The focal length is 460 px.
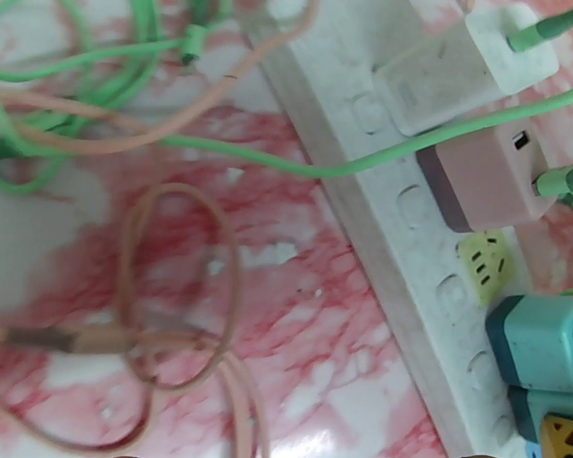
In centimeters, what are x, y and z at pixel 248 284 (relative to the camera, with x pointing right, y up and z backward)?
(-1.5, -2.2, -17.9)

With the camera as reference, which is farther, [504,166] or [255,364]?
[255,364]

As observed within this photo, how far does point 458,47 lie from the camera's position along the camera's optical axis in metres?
0.134

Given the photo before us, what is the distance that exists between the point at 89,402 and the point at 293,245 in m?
0.102

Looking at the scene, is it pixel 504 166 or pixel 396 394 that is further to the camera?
pixel 396 394

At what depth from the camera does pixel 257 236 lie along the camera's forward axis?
18.2 cm

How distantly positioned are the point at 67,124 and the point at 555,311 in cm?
20.8

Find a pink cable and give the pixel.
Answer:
(177, 342)

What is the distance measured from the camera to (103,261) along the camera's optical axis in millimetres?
155

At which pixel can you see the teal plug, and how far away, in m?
(546, 410), 0.178 m

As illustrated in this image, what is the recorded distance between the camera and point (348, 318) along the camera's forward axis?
0.646 feet

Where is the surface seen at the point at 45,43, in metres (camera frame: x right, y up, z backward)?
(-0.095, 0.075, -0.150)

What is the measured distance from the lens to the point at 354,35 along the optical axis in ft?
0.578

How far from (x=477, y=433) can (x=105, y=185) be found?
0.195 metres

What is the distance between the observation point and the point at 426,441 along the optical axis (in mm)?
212

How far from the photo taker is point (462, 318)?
18.7 cm

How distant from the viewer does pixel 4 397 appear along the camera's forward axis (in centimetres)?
13.2

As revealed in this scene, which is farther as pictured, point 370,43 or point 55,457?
point 370,43

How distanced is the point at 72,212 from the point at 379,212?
11.4 cm
